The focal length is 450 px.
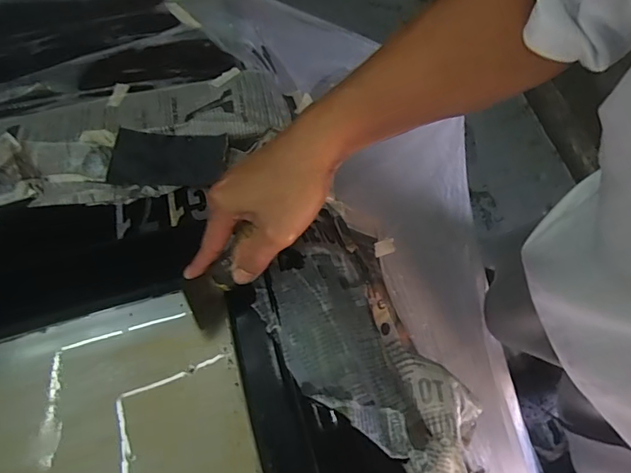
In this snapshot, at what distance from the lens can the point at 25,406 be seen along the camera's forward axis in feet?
1.149

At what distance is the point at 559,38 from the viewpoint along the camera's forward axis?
305mm

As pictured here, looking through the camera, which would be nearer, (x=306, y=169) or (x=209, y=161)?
(x=306, y=169)

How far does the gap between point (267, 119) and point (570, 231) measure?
1.187ft

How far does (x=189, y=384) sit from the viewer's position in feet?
1.152

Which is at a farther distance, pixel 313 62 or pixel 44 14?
pixel 44 14

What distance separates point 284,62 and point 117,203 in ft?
1.180

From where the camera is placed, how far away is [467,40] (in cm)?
31.7

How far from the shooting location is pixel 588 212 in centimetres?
49.5

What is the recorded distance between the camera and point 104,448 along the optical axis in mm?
338

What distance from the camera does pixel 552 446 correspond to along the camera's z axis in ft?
3.710

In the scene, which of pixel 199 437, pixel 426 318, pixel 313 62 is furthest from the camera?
pixel 313 62

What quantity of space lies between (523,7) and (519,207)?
1911 millimetres

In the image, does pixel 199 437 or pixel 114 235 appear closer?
pixel 199 437

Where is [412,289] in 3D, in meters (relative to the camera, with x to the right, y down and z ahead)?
(0.137, 0.075, 0.639)

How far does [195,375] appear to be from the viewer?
0.355m

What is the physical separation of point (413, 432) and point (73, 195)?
39.7cm

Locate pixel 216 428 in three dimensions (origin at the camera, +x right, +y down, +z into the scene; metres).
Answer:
(-0.074, 0.143, 0.338)

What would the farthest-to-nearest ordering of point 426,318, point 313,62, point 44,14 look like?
point 44,14, point 313,62, point 426,318

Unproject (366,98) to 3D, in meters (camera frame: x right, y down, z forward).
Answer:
(0.036, -0.096, 0.319)

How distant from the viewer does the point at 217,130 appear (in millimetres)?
500

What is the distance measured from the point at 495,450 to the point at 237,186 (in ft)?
1.791

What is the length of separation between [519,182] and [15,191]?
204.3 cm
